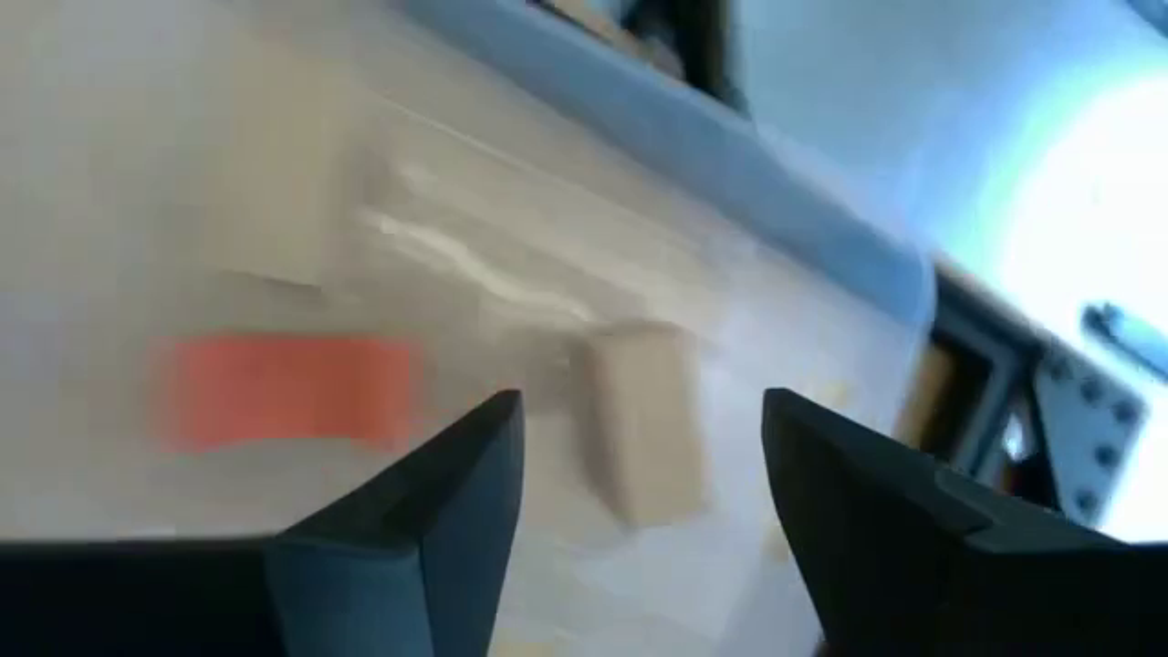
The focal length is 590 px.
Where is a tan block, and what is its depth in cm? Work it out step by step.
Location: (650, 438)
Endpoints: (633, 328), (665, 522)
Size in the image = √((665 − 633)² + (522 − 328)²) = 197 px
Actual size ≈ 6.4 cm
Depth = focal length × actual size / size in the image = 590 × 6.4 / 197 = 19.2 cm
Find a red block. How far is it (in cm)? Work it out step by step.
Location: (283, 387)
Endpoints: (288, 436), (289, 333)
Size in the image = √((289 − 288)² + (436 − 333)²) = 103 px
Actual size ≈ 3.0 cm
Depth = focal length × actual size / size in the image = 590 × 3.0 / 103 = 17.2 cm
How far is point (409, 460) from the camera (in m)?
0.076
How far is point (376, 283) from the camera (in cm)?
19.2
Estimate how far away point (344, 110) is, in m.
0.187
